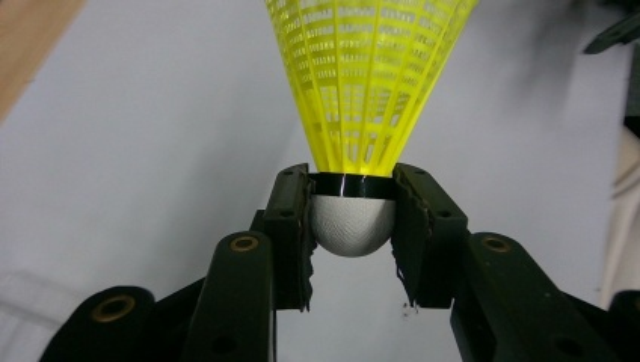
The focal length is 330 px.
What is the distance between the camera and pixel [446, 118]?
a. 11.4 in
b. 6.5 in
a.
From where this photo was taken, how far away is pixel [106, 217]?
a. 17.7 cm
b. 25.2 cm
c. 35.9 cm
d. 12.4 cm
b.
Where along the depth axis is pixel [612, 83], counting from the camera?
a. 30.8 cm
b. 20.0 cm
a.
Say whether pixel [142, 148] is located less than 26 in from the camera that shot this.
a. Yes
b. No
a.
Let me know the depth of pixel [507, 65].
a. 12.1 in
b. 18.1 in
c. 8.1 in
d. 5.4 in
a.
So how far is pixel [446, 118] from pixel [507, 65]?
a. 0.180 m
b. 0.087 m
b.
